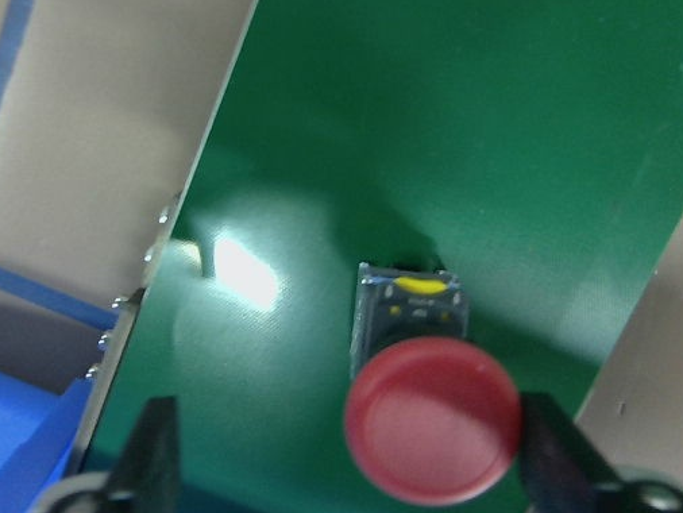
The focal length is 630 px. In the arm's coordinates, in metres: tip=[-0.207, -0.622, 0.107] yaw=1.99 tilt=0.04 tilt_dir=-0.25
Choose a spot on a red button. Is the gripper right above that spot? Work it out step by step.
Red button: at (432, 421)
Going straight down, the gripper lands at: (343, 417)
Gap right in the picture: about 0.021 m
Gap up in the picture: about 0.005 m
Picture right, in the arm's axes = (cos(yaw), sin(yaw)) = (cos(1.99), sin(1.99)) = (-0.407, 0.913)
Picture up, in the arm's axes = (-sin(yaw), cos(yaw)) = (-0.913, -0.407)
Move = gap right * picture right + gap up * picture up = 0.021 * (-0.407, 0.913) + 0.005 * (-0.913, -0.407) = (-0.013, 0.017) m
New position = tip + move = (-0.207, -0.622) + (-0.013, 0.017) = (-0.220, -0.605) m
Distance to move = sqrt((-0.013)^2 + 0.017^2) = 0.021 m
Lined up (within 0.02 m)? 0.021 >= 0.02, so no
